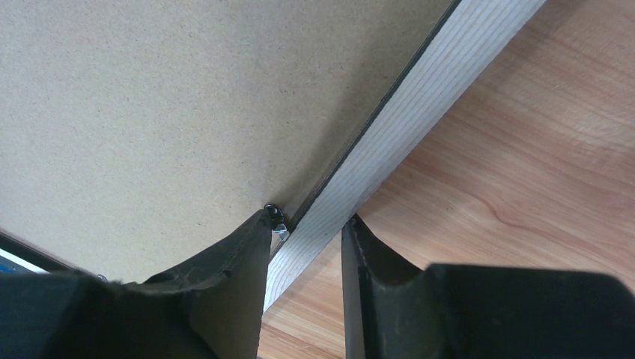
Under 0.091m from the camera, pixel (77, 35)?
nope
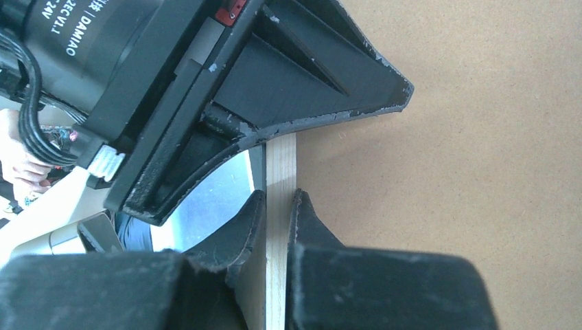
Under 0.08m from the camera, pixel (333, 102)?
nope
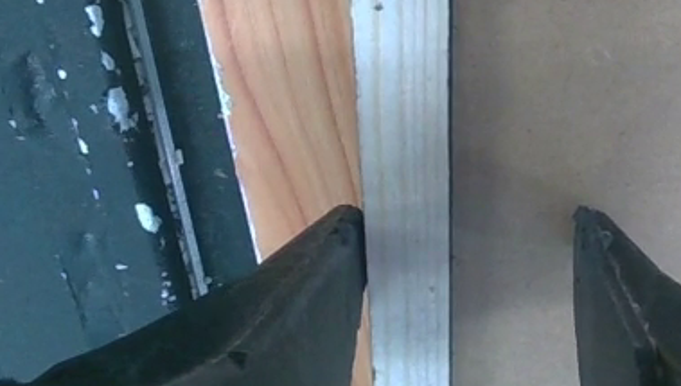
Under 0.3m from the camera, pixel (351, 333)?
yep
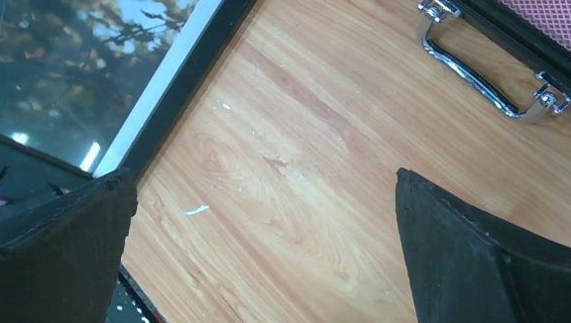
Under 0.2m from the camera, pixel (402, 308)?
nope
